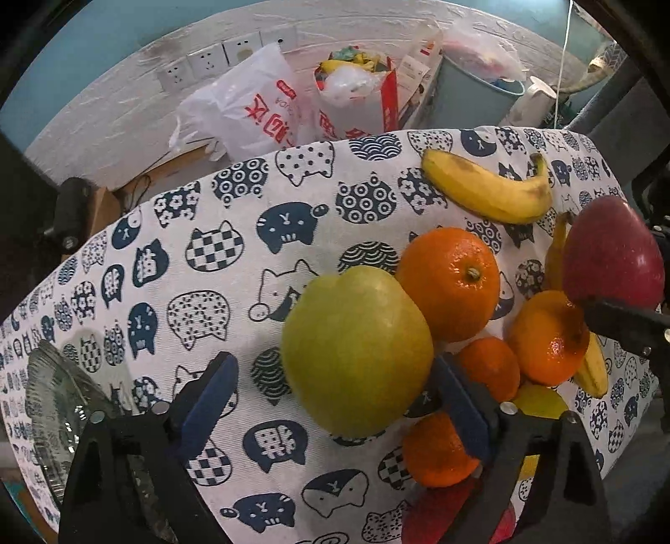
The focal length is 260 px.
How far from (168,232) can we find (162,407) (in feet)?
0.425

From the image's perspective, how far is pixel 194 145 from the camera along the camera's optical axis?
59.2 centimetres

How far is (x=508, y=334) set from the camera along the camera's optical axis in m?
0.157

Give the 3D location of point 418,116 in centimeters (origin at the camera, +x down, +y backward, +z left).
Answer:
(-44.8, -56.4, -23.2)

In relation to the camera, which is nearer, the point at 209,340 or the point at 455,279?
the point at 455,279

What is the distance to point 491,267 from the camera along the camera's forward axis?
11.6cm

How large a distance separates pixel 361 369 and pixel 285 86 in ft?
1.920

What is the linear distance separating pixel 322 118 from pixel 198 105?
0.278 metres

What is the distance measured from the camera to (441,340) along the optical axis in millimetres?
130

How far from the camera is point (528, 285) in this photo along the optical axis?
0.169 meters

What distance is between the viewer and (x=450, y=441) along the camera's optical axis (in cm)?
10.3

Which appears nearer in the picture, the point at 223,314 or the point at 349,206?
the point at 223,314

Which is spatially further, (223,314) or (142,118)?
(142,118)

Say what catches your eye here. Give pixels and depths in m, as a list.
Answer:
- green pear (356,351): 0.092 m

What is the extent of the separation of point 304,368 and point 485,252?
0.107 metres

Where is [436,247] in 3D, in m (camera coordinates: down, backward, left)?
(-0.017, -0.120, -0.051)

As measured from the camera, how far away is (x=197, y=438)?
0.065m

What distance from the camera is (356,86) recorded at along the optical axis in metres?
0.365
